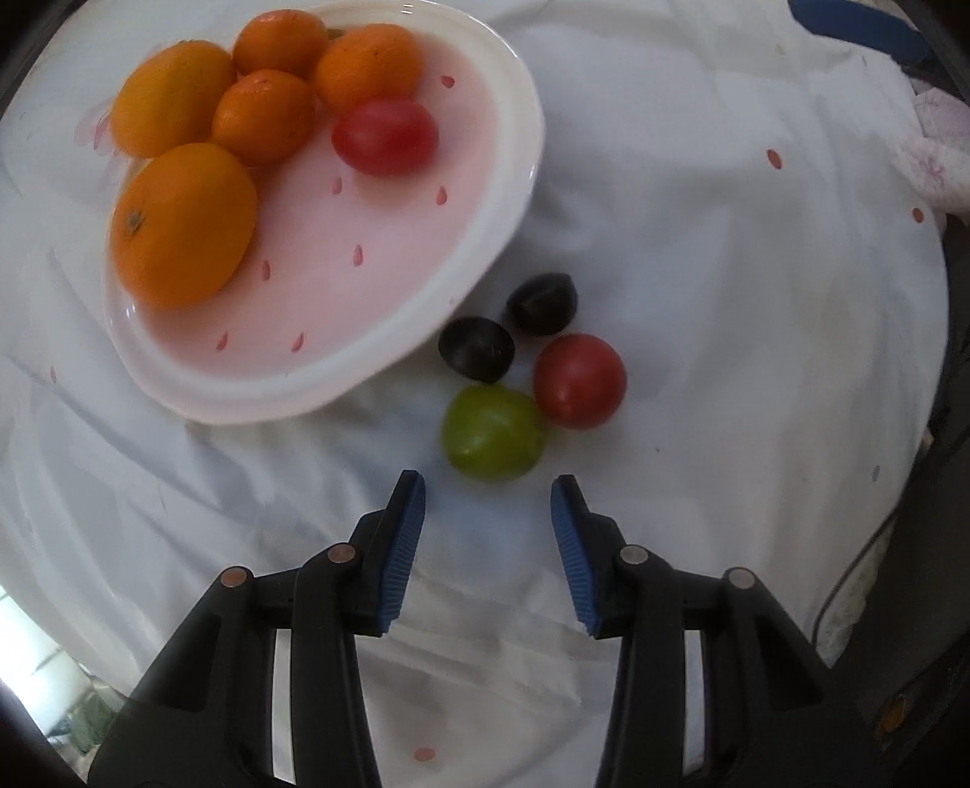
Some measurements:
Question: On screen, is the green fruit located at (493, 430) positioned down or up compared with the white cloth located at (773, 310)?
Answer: down

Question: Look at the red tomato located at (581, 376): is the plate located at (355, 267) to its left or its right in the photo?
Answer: left

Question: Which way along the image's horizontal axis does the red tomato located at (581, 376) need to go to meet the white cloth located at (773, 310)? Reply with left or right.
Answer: right

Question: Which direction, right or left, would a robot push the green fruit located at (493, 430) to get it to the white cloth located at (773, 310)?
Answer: right

